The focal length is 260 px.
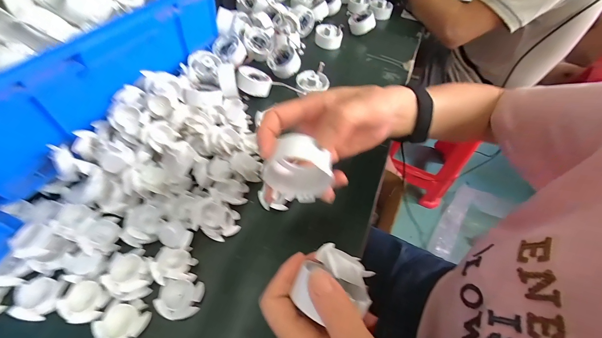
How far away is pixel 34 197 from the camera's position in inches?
11.86

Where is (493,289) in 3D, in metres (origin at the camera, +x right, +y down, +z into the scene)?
(0.175, 0.110, 0.234)

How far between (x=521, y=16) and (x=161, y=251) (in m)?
0.77

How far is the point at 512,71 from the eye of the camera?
0.71 metres

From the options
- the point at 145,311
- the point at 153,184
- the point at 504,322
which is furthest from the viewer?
the point at 153,184

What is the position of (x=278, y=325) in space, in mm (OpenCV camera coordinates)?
(-15, 105, 173)

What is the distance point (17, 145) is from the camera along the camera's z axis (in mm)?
268

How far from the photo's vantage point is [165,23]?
1.201ft

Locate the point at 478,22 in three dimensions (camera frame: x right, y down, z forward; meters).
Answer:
(0.376, -0.312, 0.548)

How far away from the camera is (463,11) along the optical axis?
0.55 meters

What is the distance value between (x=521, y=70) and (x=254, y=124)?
76.6 centimetres

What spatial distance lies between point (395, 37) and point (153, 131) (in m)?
0.54

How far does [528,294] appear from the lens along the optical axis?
207mm

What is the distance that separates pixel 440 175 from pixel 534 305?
94.6 cm

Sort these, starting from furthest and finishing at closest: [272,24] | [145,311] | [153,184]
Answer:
[272,24], [153,184], [145,311]

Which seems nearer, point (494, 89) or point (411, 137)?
point (411, 137)

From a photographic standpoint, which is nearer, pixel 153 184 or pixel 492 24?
pixel 153 184

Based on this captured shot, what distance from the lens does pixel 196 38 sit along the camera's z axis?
0.44m

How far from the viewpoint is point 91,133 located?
31.7 centimetres

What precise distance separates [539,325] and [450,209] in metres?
1.08

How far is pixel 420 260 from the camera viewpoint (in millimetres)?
489

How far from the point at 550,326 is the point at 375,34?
0.56 m

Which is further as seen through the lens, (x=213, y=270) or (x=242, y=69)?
(x=242, y=69)
